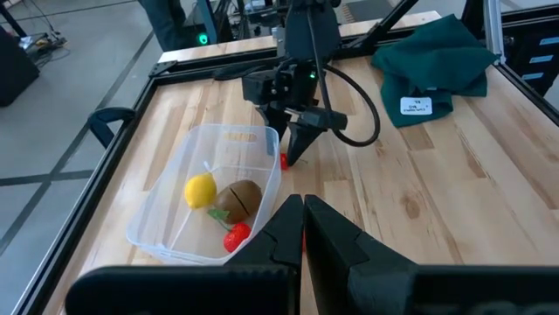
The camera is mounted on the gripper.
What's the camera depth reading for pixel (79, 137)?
2.147 m
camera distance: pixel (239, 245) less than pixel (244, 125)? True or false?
true
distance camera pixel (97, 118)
0.572 m
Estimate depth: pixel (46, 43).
3.439 m
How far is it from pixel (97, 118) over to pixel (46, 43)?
4.044 m
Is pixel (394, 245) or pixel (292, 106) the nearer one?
pixel (394, 245)
